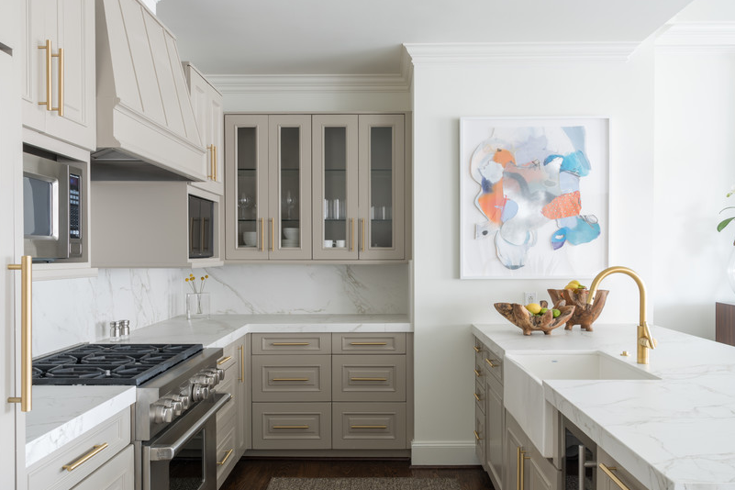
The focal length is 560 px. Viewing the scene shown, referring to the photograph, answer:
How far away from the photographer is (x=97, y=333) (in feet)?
9.13

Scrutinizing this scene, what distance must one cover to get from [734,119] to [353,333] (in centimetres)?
294

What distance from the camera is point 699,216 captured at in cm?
389

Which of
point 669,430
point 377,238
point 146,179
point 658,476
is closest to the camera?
point 658,476

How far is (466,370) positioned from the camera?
11.6 ft

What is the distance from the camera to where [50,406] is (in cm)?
158

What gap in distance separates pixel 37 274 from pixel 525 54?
2.98 meters

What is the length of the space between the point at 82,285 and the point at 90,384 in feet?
3.07

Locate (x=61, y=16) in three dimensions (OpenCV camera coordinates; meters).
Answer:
(-0.93, -0.70, 1.70)

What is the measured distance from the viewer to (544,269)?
11.4 feet

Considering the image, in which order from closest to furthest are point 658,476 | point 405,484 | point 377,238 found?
point 658,476 → point 405,484 → point 377,238

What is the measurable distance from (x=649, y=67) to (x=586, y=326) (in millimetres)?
1672

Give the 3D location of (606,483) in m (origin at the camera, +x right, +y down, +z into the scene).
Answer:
(0.60, 0.60, 1.42)

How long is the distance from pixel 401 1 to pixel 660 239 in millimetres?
2408

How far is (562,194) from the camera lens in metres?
3.45

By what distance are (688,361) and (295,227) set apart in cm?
249

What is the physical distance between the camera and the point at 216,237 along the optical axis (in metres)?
3.54

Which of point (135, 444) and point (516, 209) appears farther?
point (516, 209)

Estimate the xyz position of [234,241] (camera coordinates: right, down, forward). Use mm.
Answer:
(-901, -21, 3798)

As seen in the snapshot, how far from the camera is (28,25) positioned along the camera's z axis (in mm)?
1548

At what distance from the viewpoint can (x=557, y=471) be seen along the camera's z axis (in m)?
1.82

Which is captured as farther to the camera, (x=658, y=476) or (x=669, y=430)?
(x=669, y=430)

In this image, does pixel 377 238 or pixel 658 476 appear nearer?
pixel 658 476
